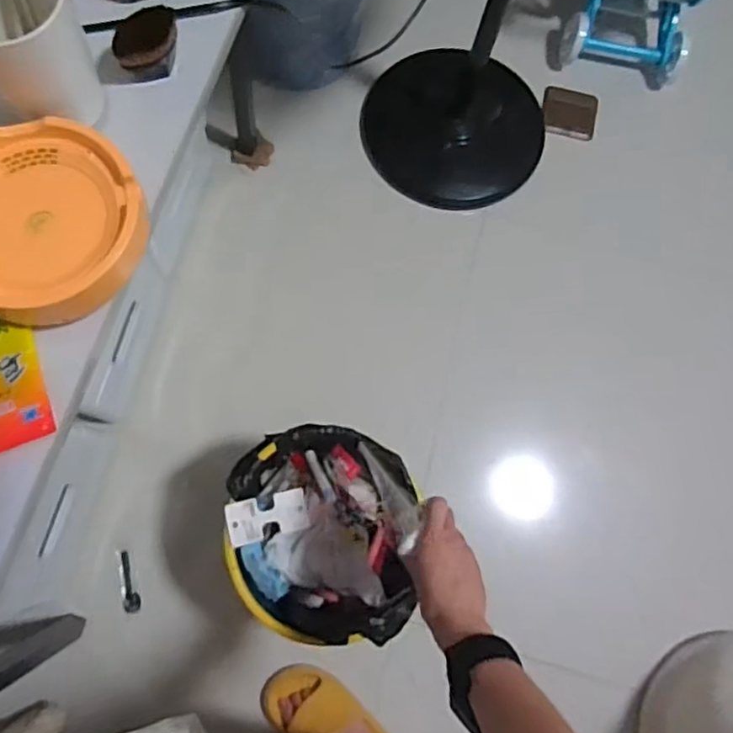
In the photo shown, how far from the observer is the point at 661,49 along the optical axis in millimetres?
1250

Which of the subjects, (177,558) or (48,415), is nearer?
(48,415)

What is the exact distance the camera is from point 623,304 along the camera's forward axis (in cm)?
159.3

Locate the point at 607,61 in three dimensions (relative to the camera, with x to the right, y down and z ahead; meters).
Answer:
(0.515, -0.661, 1.304)

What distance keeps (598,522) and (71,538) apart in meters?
1.328

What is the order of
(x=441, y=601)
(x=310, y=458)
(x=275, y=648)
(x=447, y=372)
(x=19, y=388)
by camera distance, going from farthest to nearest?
(x=447, y=372)
(x=275, y=648)
(x=310, y=458)
(x=441, y=601)
(x=19, y=388)

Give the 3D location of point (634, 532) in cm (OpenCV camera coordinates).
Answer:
(67.7, 41.2, 169.3)

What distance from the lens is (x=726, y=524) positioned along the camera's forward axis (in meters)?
1.545

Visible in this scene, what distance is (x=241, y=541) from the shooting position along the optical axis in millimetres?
828

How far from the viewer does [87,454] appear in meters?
0.966

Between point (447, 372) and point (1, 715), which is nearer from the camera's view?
point (1, 715)

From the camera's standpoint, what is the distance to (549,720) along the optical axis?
1.539 ft

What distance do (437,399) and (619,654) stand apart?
0.777 metres

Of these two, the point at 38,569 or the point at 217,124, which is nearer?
the point at 38,569

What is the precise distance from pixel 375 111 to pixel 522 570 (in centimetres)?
131.5

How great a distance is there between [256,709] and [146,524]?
1.097 feet

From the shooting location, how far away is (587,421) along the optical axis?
5.613 ft

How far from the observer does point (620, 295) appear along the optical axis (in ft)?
5.168

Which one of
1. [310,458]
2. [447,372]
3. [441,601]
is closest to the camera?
[441,601]

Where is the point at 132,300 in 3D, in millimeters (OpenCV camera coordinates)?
(-386, -112, 985)

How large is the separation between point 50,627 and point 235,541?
0.364 metres

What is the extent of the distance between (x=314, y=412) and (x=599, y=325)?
829 millimetres

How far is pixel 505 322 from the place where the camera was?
1734 mm
